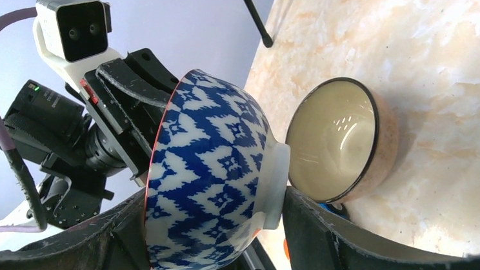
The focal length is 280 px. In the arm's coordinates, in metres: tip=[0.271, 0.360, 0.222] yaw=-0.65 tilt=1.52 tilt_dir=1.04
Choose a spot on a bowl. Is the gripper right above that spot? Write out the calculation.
Bowl: pixel (343, 136)
Spot straight below the gripper: (446, 238)
Gap right in the image ≈ -0.060 m
Gap up in the image ≈ 0.138 m
Image right, in the arm's axes = (cos(yaw), sin(yaw)) = (cos(-0.65), sin(-0.65)) = (0.796, -0.605)
Image up, in the arm's axes = (-sin(yaw), cos(yaw)) = (0.605, 0.796)
Move = gap right · image right + gap up · image up = -0.060 · (0.796, -0.605) + 0.138 · (0.605, 0.796) = (0.036, 0.146) m
Target = tip + move = (0.271, 0.360) + (0.036, 0.146) = (0.307, 0.506) m
Distance to move = √(0.036² + 0.146²) = 0.150 m
Lined up (within 0.02 m)? 0.150 ≥ 0.02, so no
